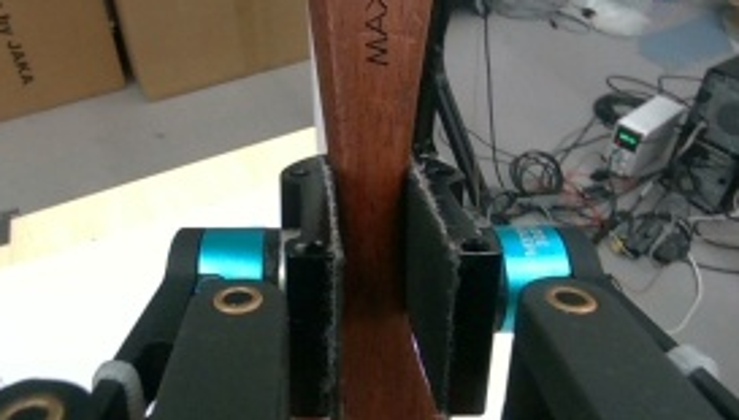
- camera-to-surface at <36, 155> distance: 1.71 m.
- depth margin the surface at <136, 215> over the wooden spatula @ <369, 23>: 0.55 m.
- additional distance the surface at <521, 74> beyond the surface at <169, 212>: 1.46 m.
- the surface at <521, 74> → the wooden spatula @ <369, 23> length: 2.11 m.
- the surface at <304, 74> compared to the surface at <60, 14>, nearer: The surface at <60, 14>.
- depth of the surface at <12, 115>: 1.82 m.
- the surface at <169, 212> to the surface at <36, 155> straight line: 1.37 m.
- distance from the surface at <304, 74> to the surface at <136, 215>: 1.51 m.
